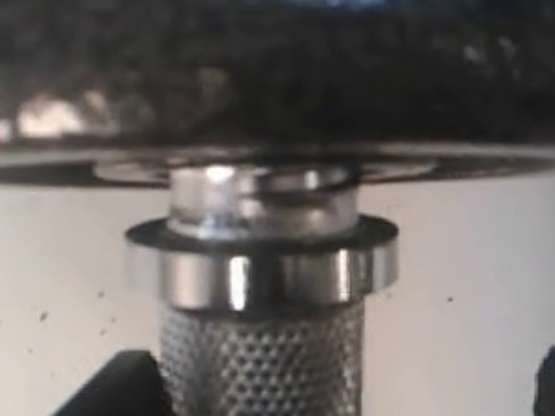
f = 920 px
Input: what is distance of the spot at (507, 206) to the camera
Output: Approximately 17.2 cm.
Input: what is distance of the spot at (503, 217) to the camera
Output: Approximately 17.2 cm.
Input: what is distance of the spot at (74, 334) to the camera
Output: Approximately 16.7 cm.
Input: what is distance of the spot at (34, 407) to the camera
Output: Approximately 16.8 cm.
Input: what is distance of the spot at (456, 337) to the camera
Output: Approximately 17.5 cm.
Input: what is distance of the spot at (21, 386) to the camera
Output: Approximately 16.8 cm.
